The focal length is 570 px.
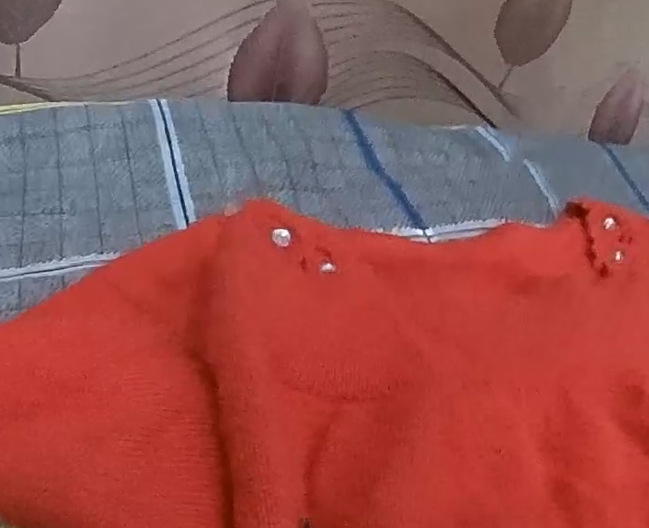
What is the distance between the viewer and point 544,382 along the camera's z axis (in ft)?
0.559

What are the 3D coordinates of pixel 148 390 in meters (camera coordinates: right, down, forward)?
(-0.040, 0.028, 0.122)

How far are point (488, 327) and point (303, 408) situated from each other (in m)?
0.078

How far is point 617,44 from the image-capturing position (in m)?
0.356

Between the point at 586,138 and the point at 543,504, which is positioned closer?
the point at 543,504

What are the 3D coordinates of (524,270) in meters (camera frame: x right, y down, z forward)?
(0.088, 0.000, 0.241)

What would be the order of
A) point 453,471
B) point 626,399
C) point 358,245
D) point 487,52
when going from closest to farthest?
point 453,471
point 626,399
point 358,245
point 487,52

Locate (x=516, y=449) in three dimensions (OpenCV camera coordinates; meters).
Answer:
(0.055, 0.048, 0.146)

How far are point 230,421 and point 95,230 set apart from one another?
0.432 ft

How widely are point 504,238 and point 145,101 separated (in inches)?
7.30

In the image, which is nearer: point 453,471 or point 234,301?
point 453,471

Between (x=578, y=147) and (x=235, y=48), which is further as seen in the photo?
(x=578, y=147)

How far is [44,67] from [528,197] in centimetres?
26.9

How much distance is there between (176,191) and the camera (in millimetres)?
242

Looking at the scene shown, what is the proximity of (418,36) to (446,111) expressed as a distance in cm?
5.9

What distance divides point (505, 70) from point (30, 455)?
0.346 metres

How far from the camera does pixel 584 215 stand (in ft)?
0.970

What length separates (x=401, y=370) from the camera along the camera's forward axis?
170 millimetres

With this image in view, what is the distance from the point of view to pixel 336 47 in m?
0.310

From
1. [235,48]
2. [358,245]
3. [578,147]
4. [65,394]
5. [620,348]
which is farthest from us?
[578,147]

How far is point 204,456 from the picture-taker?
111 millimetres

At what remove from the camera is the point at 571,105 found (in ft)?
1.264

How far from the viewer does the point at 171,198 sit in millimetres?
238
